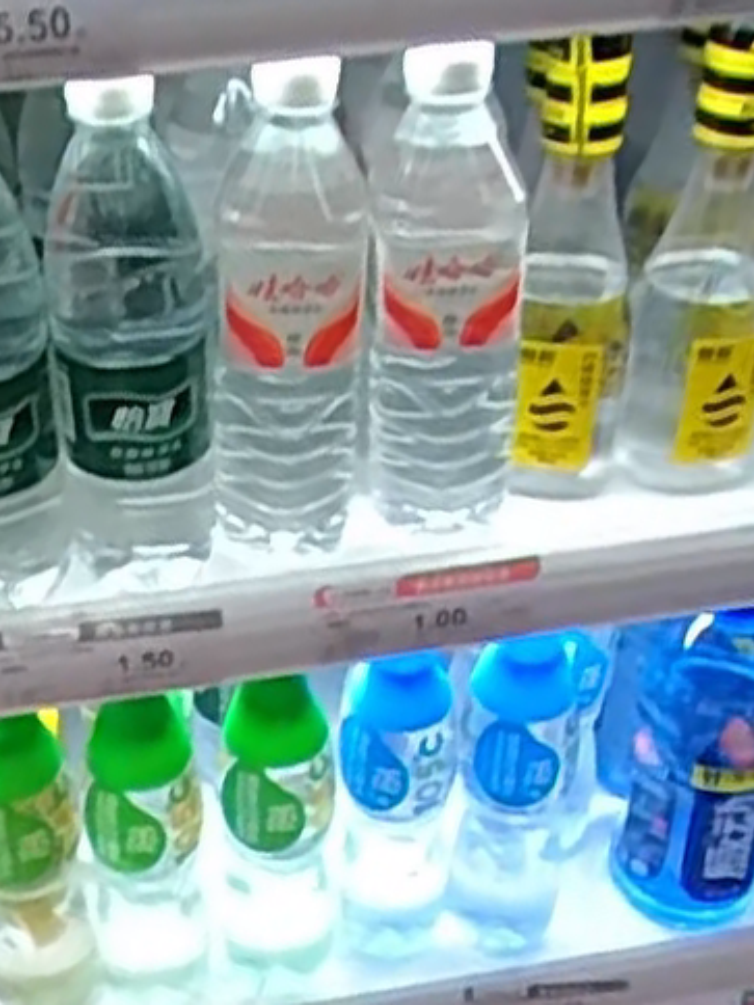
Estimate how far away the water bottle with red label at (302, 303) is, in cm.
56.7
